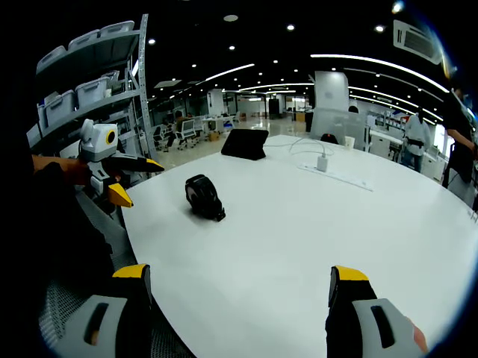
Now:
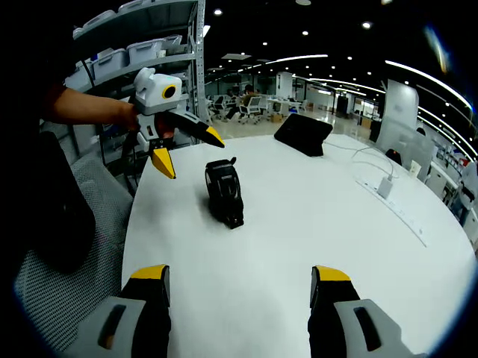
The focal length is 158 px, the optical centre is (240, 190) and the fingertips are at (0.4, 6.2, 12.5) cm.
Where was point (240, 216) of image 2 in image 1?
[221, 210]
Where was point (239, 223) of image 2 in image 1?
[222, 216]
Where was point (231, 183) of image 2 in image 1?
[210, 188]
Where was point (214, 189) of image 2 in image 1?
[199, 195]
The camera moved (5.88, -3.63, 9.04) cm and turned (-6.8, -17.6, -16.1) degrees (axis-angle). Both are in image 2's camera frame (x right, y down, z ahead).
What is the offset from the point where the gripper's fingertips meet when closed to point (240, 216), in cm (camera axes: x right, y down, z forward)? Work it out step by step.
Match in image 1: (221, 210)
Lens distortion: small
With the camera's turn undone = (221, 210) rotated by (6.8, 17.6, 16.1) degrees = (267, 192)
Disparity in x = 267 - 240 = 27 px
Pixels from centre = 267 - 240 = 27 px
Depth = (focal length · move right - pixels from centre · move ahead) / disparity = (158 · 5.88 - 27 · 9.04) / 27 = (929.04 - 244.08) / 27 = 684.96 / 27 = 25.4 cm
Right of the camera ≈ -0.1 cm
Down from the camera ≈ 4.3 cm
From the fingertips = (right, down, depth) - fingertips = (-0.1, 4.3, 25.4) - (0.4, 6.2, 12.5) = (-0.5, -1.9, 12.9) cm
Between the fingers? no
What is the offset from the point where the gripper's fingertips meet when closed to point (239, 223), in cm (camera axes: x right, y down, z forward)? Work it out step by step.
Match in image 1: (222, 216)
Lens distortion: small
With the camera's turn undone = (222, 216) rotated by (6.8, 17.6, 16.1) degrees = (266, 198)
Disparity in x = 266 - 239 = 27 px
Pixels from centre = 266 - 240 = 26 px
Depth = (focal length · move right - pixels from centre · move ahead) / disparity = (158 · 5.88 - 26 · 9.04) / 27 = (929.04 - 235.04) / 27 = 694 / 27 = 25.7 cm
Right of the camera ≈ -0.3 cm
Down from the camera ≈ 5.5 cm
From the fingertips = (right, down, depth) - fingertips = (-0.3, 5.5, 25.7) - (0.4, 6.2, 12.5) = (-0.7, -0.7, 13.2) cm
Between the fingers? no
